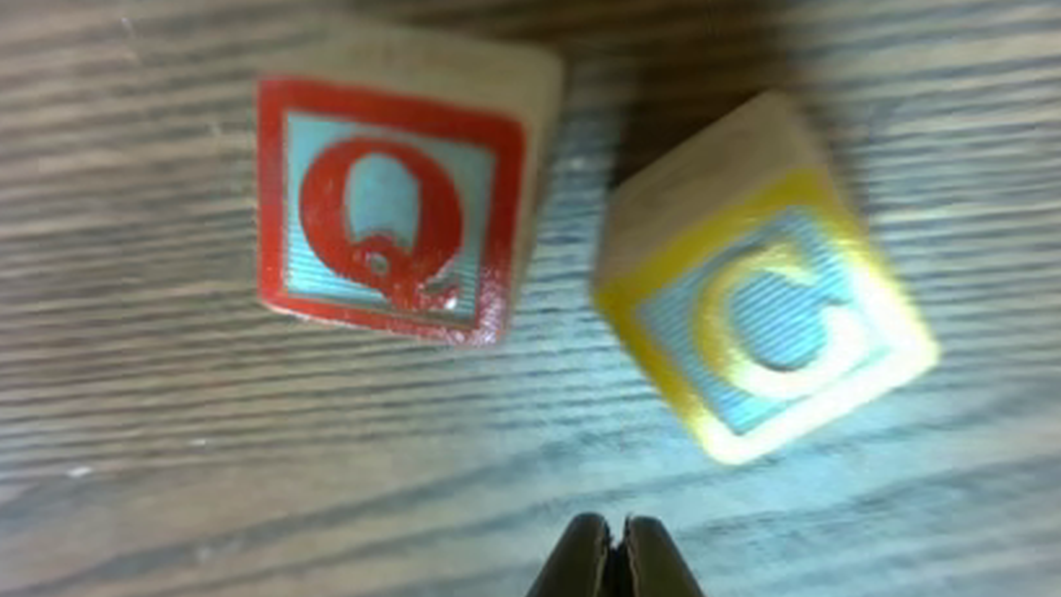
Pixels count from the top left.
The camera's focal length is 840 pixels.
Can you tell how far the block near 756,307 is from the camera, in mm?
Answer: 95
From this photo, how wide is the block near 756,307, in mm?
Answer: 30
